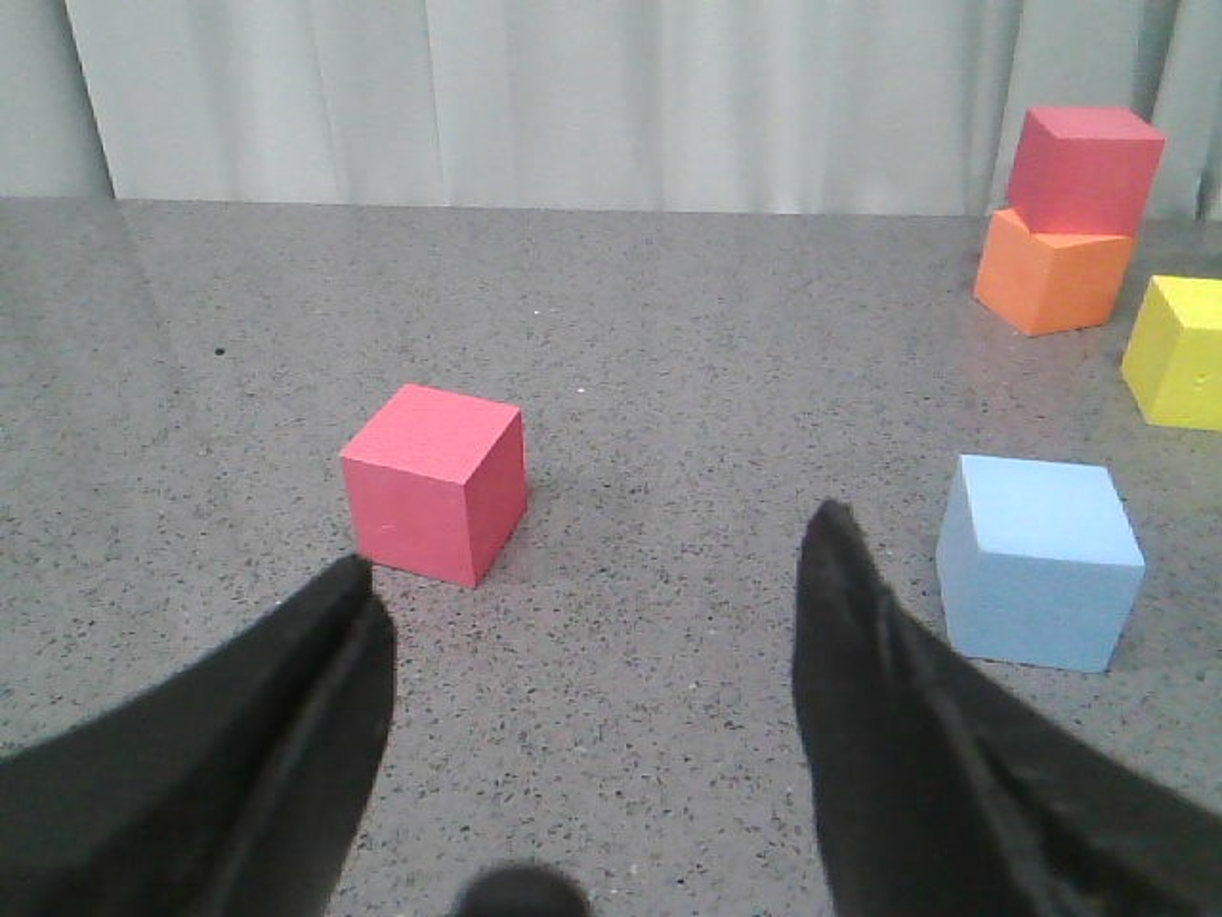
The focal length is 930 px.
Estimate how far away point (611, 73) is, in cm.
72.0
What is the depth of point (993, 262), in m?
0.615
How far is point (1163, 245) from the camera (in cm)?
70.2
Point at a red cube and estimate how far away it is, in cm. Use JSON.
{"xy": [434, 469], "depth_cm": 39.3}
